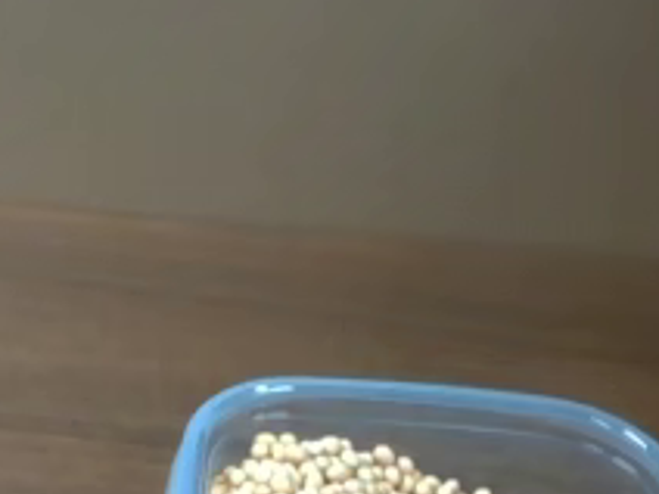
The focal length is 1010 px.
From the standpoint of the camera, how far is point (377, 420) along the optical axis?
1.137 ft

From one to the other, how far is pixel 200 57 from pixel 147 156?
0.234ft

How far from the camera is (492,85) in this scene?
617 millimetres

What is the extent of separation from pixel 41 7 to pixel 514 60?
27.9 cm

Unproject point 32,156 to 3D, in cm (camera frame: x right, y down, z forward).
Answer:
(-18.5, -5.6, 61.2)

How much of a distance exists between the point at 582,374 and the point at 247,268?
0.192 metres

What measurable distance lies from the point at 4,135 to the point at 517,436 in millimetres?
389

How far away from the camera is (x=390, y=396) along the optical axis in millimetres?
347

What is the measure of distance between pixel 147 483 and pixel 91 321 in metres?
0.129

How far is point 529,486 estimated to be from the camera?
0.355 metres

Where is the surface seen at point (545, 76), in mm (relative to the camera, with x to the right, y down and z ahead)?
(127, -102, 617)

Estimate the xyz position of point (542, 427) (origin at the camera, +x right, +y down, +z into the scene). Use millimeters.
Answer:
(71, 61, 349)

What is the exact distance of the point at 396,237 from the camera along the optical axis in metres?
0.652

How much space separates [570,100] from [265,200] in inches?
7.66

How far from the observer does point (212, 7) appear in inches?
22.92

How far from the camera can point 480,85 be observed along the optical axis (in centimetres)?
61.6

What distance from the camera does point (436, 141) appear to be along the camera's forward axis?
63.0cm

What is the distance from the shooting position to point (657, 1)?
0.605 metres
